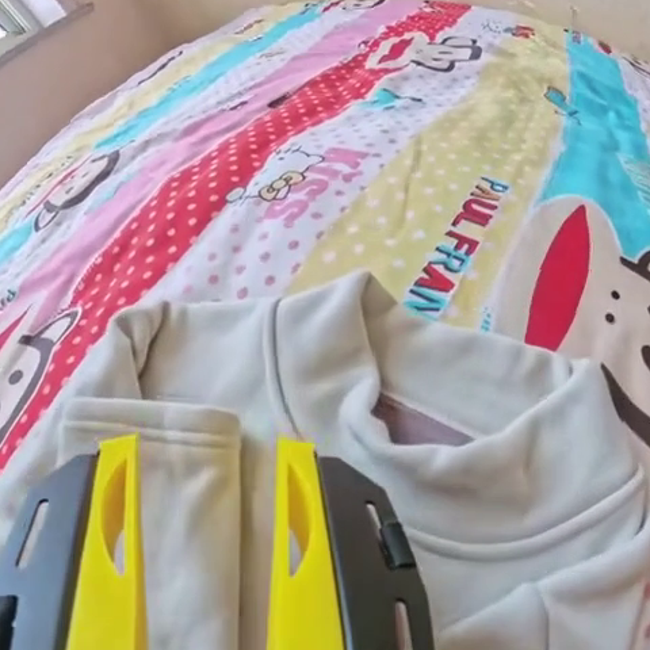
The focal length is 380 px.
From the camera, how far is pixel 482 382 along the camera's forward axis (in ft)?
0.62

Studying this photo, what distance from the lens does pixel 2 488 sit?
0.16 metres

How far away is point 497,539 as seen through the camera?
0.14 m

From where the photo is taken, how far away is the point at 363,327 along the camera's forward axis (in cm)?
19.9

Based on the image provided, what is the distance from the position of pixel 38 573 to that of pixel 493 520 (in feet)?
0.53

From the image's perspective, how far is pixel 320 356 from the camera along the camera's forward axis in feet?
0.65

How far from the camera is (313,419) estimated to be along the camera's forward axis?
18.4 cm

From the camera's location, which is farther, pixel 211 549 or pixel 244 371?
pixel 244 371

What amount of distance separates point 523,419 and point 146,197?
0.39 m

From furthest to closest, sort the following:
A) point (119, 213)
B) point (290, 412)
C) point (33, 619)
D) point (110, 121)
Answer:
point (110, 121)
point (119, 213)
point (290, 412)
point (33, 619)

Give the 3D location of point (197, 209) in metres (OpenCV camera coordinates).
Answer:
(-0.105, -0.107, 0.328)

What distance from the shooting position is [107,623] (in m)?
0.04

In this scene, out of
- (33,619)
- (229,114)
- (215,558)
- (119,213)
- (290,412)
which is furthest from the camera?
(229,114)

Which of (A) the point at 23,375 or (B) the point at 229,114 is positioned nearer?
(A) the point at 23,375

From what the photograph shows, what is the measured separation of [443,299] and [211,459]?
0.506 feet

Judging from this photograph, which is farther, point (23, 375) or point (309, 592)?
point (23, 375)

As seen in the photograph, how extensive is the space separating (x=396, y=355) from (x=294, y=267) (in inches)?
3.67

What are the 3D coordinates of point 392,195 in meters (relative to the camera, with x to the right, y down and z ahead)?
(0.052, -0.095, 0.286)

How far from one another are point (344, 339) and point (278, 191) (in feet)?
0.55

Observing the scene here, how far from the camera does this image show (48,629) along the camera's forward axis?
0.04m

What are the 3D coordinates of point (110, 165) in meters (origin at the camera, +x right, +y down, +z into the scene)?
(-0.275, -0.246, 0.478)

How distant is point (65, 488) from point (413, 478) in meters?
0.13

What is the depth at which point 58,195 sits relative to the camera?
475 mm
